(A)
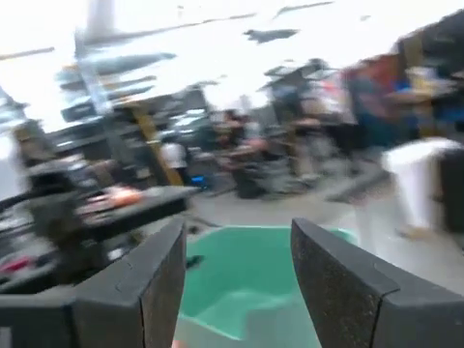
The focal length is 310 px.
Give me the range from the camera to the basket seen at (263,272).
0.52 m or so.
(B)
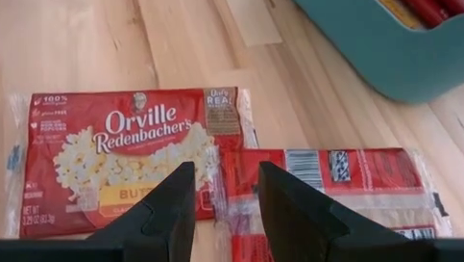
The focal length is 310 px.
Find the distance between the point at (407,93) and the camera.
I'd say 0.29 m.
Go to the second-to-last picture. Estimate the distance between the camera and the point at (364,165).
4.03 m.
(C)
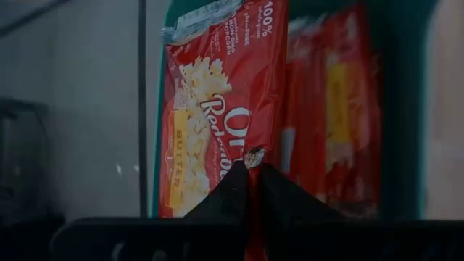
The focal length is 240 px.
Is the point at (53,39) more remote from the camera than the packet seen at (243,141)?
yep
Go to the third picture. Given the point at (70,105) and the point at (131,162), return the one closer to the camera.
The nearer one is the point at (131,162).
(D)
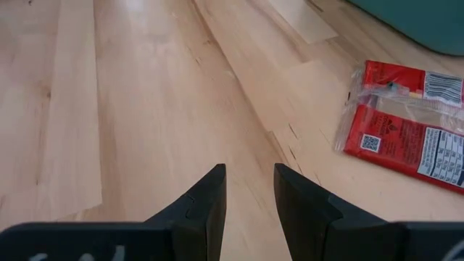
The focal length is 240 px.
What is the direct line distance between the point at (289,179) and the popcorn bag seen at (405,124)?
I get 0.16 m.
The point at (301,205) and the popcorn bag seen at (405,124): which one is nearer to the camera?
The point at (301,205) is nearer.
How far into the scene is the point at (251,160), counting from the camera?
Estimated at 0.19 m.
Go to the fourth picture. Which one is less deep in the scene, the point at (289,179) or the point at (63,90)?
It looks like the point at (289,179) is nearer.
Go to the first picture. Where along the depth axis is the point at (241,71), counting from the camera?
About 4.54 m from the camera.
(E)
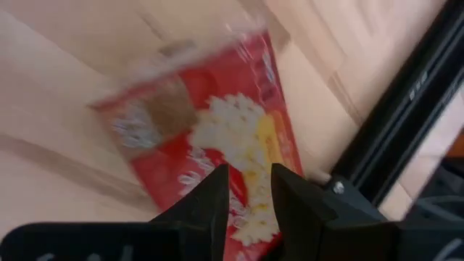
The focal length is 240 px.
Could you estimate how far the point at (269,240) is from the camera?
Close to 0.17 m.
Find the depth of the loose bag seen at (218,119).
Close to 0.13 m.
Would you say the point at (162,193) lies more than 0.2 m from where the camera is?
nope
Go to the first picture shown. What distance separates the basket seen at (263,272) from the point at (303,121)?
Approximately 3.94 m.
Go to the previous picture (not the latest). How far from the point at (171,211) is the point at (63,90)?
~0.25 m
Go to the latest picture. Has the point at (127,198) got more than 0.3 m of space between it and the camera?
nope
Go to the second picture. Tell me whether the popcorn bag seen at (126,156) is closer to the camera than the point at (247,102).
yep
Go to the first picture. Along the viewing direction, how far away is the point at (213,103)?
Looks like 4.58 m.
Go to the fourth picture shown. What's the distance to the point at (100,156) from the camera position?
It's 0.20 m away.
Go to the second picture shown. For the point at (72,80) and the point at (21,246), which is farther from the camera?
The point at (72,80).
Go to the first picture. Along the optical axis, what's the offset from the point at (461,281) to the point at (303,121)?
The point at (303,121) is 2.55 m farther back.
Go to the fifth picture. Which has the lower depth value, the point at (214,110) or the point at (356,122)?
Should be the point at (214,110).
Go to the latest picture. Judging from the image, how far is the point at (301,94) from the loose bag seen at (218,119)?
That's roughly 0.08 m.
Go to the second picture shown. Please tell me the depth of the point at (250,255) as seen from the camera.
Somewhere near 0.21 m.
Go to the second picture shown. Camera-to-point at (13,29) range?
Approximately 0.26 m.
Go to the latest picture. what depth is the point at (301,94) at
That's 0.18 m.
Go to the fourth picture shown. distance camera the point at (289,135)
It's roughly 0.20 m from the lens.
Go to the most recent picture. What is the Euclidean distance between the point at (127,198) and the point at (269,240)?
It's about 0.10 m.
